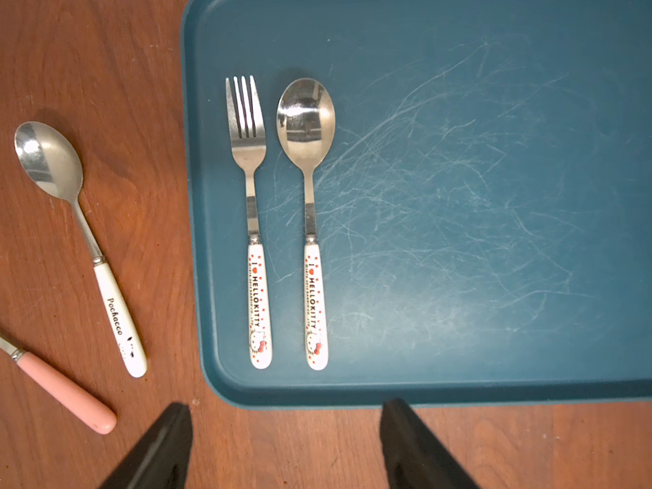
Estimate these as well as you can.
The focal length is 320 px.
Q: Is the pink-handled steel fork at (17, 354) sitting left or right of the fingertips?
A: left
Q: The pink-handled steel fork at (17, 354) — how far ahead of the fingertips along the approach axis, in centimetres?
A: 10
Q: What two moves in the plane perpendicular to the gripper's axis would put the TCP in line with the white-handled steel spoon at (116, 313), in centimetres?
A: left: 12 and down: 6
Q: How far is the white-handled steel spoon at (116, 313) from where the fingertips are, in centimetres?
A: 17
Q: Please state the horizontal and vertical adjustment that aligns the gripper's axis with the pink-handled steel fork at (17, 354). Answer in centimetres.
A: left: 19 and down: 9
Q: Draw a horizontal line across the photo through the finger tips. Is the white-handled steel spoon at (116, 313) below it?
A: no
